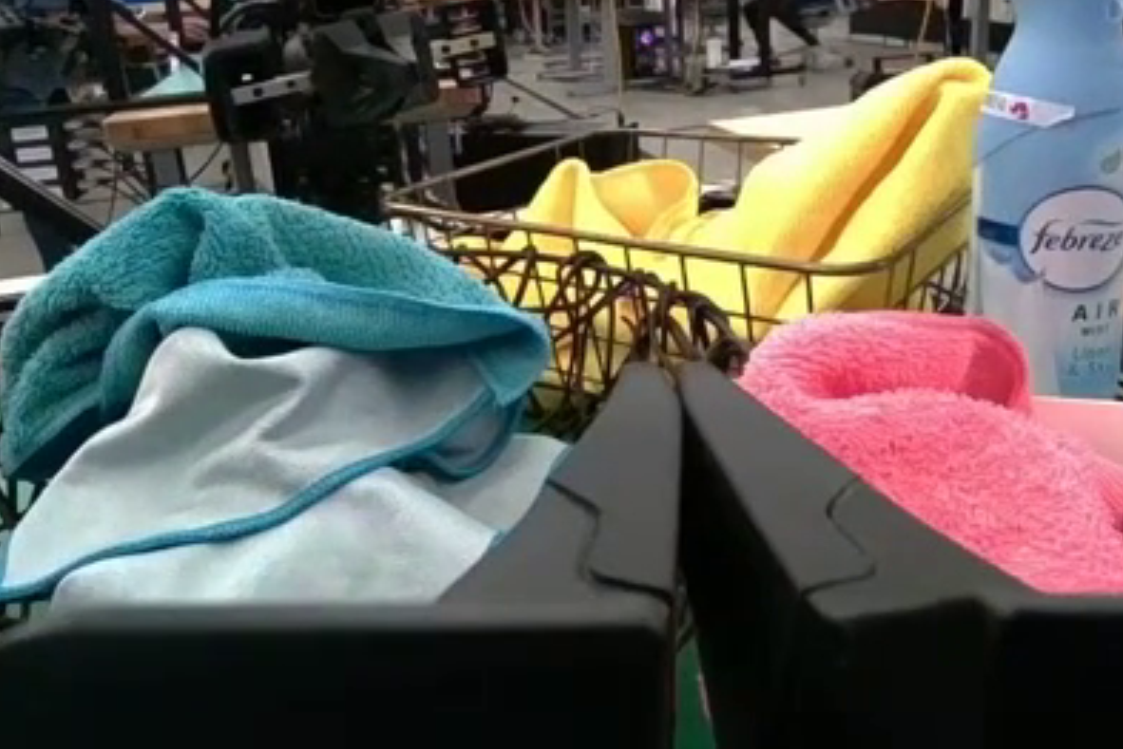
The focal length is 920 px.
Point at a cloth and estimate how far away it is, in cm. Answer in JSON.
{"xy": [899, 385], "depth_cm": 26.5}
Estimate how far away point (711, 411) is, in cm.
9.0
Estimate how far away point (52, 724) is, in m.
0.034
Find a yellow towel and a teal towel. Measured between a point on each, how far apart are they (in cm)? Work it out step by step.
Yellow towel: at (847, 195), depth: about 41.5 cm
Teal towel: at (260, 269), depth: about 33.2 cm
Difference across the image: about 23.9 cm
Depth difference = 41.5 - 33.2 = 8.3 cm
Total distance = sqrt(difference across the image^2 + depth difference^2) = sqrt(23.9^2 + 8.3^2) = 25.3 cm
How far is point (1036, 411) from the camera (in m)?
0.313
